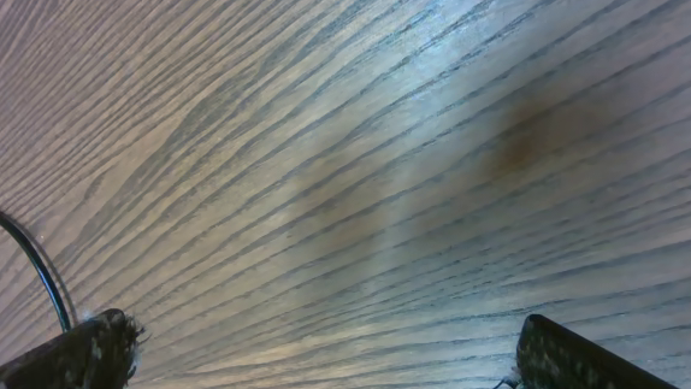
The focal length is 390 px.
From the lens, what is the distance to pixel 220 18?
159 millimetres

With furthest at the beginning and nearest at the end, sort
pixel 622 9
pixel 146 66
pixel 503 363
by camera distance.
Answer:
pixel 146 66 > pixel 503 363 > pixel 622 9

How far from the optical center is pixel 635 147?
12.4 centimetres

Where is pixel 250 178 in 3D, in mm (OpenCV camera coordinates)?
(-43, -7, 175)

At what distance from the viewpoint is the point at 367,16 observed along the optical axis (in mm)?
140

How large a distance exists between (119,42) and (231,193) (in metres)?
0.090

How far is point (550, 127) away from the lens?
13.0 cm

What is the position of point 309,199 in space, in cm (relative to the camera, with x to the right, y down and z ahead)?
(-1.5, 0.2, 16.7)

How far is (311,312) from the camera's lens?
182 millimetres

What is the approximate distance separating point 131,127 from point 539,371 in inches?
7.69

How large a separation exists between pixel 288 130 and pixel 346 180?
32 mm

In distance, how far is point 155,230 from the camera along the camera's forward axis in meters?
0.202

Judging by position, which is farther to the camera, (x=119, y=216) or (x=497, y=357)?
(x=119, y=216)

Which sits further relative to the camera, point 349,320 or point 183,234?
point 183,234

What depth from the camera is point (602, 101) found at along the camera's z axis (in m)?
0.124

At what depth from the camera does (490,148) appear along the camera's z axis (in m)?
0.138

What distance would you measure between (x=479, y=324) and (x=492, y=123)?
79 mm

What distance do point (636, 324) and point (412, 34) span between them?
127 millimetres

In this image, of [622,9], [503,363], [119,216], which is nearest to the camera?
[622,9]

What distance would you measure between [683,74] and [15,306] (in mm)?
384

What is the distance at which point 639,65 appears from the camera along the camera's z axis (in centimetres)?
11.8

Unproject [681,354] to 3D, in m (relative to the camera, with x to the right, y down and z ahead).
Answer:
(0.113, 0.054, 0.135)

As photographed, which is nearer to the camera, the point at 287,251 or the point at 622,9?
the point at 622,9
